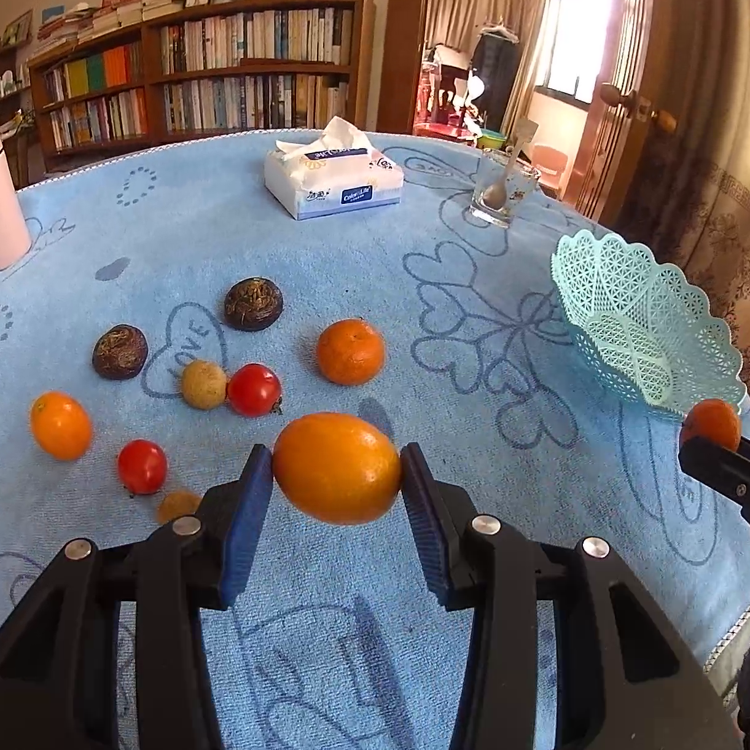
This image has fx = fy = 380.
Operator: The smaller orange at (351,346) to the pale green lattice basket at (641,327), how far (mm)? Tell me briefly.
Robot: Straight line: 300 mm.
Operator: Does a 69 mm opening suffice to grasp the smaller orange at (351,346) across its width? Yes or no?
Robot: Yes
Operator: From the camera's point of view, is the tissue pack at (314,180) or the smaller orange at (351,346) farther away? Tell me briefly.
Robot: The tissue pack.
